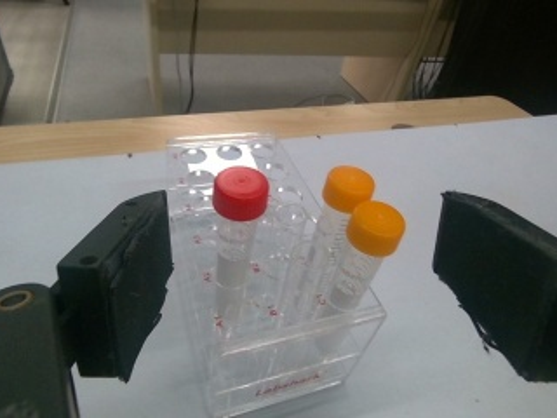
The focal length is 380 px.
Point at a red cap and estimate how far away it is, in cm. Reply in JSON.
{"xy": [241, 183], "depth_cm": 14.1}
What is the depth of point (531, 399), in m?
0.224
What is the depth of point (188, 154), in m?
0.247
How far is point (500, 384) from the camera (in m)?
0.229
